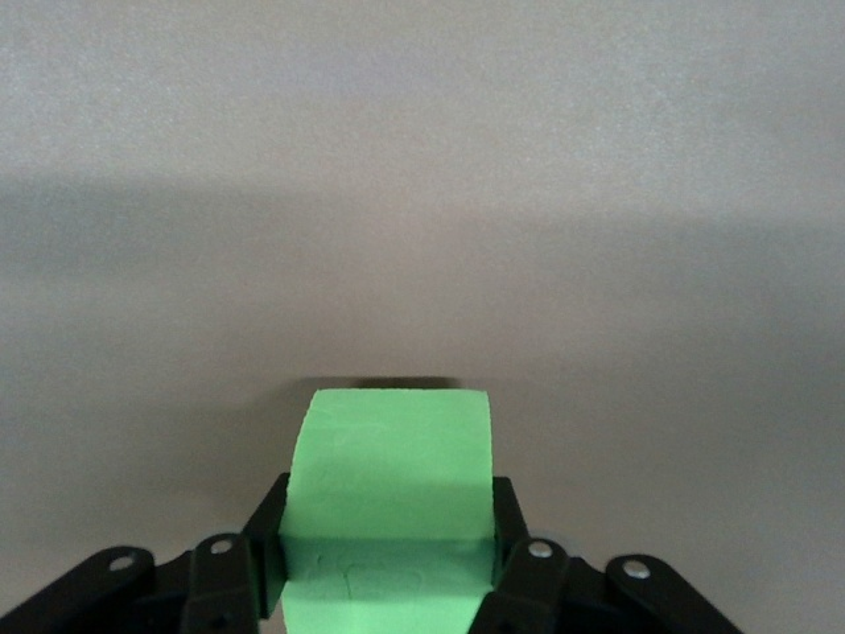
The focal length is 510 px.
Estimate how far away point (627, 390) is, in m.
0.198
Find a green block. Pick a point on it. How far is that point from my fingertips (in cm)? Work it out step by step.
Where the fingertips would meet: pixel (394, 516), depth ≈ 16.4 cm
Green block: pixel (388, 518), depth ≈ 12.5 cm
Ahead = object depth - fingertip depth = 12.5 - 16.4 = -3.9 cm
Right of the fingertips ≈ 0.1 cm
Down from the fingertips ≈ -1.4 cm
Distance = √(ahead² + right² + down²) = √((-3.9)² + 0.1² + (-1.4)²) = 4.1 cm
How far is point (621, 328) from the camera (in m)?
0.191
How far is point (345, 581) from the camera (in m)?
0.128
